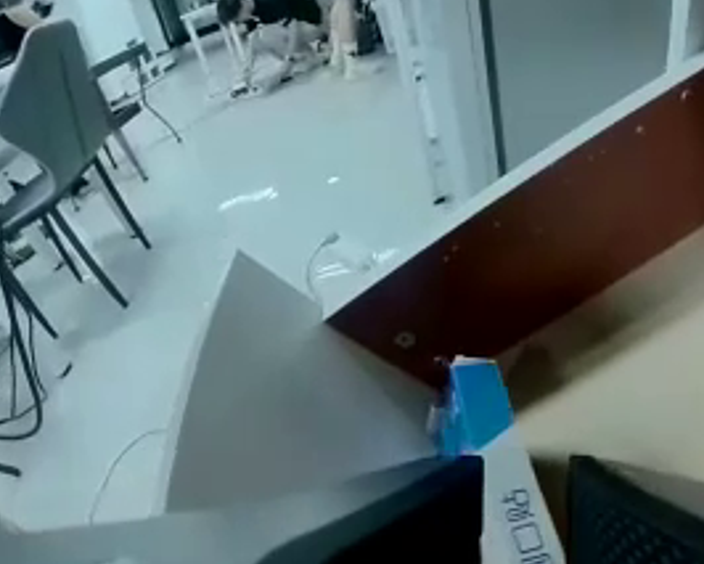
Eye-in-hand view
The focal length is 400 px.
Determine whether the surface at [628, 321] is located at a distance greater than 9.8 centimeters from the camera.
yes
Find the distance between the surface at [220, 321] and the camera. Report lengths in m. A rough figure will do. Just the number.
0.18
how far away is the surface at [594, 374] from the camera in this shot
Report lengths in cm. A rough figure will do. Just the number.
18
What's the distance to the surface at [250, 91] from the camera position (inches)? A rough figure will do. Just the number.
135
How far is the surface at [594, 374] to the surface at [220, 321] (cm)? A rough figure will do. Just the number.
19
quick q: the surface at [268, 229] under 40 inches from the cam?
no
